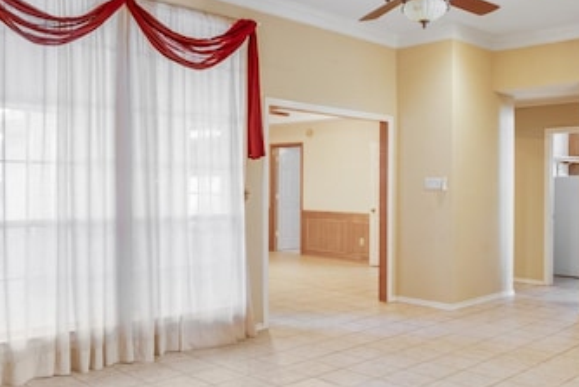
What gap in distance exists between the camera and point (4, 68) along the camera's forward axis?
400cm

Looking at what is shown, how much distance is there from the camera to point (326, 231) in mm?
11471

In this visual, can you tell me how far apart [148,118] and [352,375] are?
7.91ft

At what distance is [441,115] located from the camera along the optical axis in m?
6.84

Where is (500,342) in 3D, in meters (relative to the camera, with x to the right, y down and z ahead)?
(1.80, 1.28, 5.39)

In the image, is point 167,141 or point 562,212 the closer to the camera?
point 167,141

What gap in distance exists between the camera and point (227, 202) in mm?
5250

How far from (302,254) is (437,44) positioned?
581cm

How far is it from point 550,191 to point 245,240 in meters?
5.07

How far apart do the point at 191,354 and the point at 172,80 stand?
2.15 meters

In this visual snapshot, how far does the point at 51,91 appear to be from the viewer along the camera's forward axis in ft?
13.8

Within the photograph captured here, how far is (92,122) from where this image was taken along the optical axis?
14.5 ft

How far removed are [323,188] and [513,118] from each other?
3944mm

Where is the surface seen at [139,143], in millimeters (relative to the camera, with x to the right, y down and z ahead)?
(-1129, -376, 4664)

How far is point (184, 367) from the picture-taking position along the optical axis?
4.54 meters

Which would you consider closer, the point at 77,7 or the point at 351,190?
the point at 77,7

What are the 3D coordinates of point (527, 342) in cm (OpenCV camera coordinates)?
(204, 128, 540)

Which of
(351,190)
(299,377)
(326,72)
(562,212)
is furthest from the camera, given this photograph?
(351,190)

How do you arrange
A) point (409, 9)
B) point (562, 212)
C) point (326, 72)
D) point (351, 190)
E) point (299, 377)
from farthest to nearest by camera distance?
point (351, 190) → point (562, 212) → point (326, 72) → point (299, 377) → point (409, 9)

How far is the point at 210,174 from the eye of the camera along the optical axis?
5.14 meters

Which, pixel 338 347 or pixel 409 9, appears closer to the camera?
pixel 409 9

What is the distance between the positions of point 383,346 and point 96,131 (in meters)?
2.88

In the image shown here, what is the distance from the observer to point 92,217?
4382 mm
